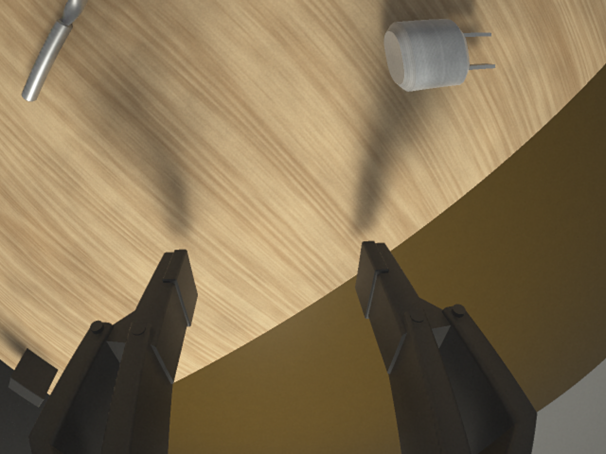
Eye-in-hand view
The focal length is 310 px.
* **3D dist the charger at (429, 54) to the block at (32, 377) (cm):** 33.2
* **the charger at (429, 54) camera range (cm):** 8.5
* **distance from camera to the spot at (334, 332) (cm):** 125.5
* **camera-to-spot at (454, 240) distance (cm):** 106.8
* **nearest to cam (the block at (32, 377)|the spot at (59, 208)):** spot at (59, 208)
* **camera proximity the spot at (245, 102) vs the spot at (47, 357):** spot at (245, 102)
